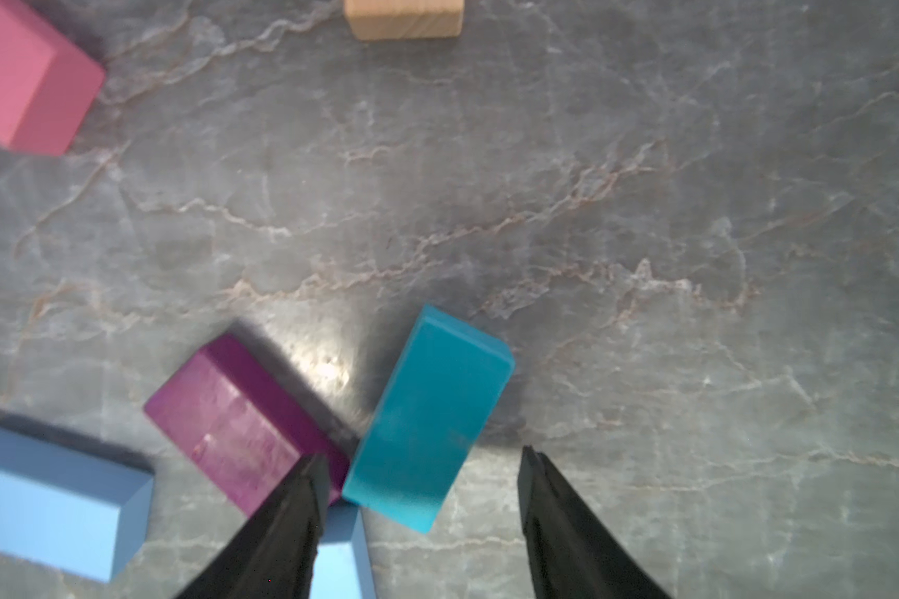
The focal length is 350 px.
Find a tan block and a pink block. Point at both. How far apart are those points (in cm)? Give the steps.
Tan block: pixel (398, 6), depth ~ 8.5 cm
Pink block: pixel (22, 91), depth ~ 8.9 cm
Offset across the image ~ 9.7 cm
Depth offset = 8.9 - 8.5 = 0.4 cm
Total distance = sqrt(offset across the image**2 + depth offset**2) = sqrt(9.7**2 + 0.4**2) = 9.7 cm
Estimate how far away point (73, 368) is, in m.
0.119
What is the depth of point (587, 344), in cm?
11.3
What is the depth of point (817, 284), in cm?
10.8
